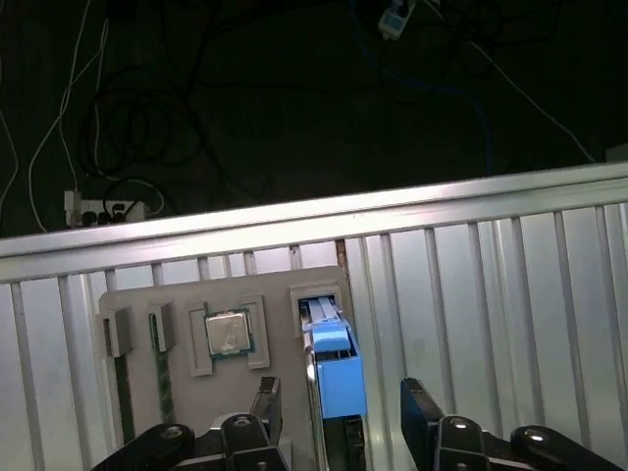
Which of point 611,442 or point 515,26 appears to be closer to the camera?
point 611,442

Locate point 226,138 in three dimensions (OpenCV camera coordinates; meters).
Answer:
(-0.263, -0.305, 1.160)

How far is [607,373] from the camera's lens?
0.348 m

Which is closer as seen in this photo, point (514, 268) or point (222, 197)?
point (514, 268)

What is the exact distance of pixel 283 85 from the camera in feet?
3.823

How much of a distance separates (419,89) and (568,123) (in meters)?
0.487

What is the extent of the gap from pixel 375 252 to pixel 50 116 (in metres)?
1.233

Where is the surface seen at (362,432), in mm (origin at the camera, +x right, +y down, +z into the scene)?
(23, 91, 184)

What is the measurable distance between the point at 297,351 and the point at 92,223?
1016 millimetres

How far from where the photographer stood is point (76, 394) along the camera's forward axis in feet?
1.079

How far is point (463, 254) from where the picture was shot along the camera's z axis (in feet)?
1.127

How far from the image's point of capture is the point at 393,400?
33.9 cm

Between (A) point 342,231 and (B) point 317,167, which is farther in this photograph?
(B) point 317,167

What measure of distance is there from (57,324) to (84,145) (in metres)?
1.013

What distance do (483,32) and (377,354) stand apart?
4.008 ft

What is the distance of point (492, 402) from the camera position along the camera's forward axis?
0.343 metres

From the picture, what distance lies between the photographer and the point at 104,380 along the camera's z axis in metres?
0.330

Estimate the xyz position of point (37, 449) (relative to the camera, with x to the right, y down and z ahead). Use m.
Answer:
(-0.236, 0.179, 0.328)

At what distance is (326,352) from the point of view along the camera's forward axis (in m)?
0.180

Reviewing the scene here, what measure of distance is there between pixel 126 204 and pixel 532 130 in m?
1.256

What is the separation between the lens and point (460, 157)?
46.91 inches
